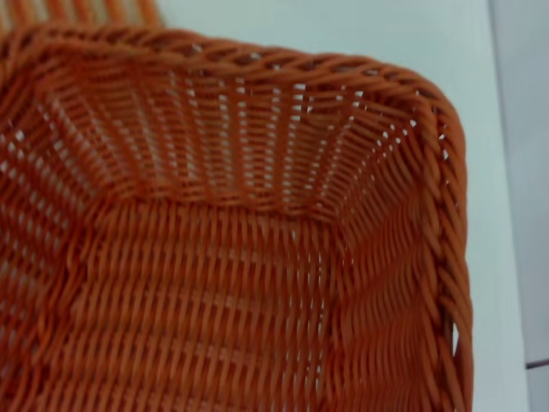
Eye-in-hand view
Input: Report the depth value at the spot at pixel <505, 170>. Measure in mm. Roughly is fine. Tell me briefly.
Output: Maybe 412mm.
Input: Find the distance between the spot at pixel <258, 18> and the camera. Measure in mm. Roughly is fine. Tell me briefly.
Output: Around 383mm.
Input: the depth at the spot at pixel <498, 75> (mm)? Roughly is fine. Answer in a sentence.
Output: The camera is 455mm from the spot at pixel <498, 75>.
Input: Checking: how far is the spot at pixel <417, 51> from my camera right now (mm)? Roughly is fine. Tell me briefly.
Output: Maybe 426mm.
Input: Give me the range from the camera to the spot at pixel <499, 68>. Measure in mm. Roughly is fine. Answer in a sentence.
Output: It's about 459mm away.
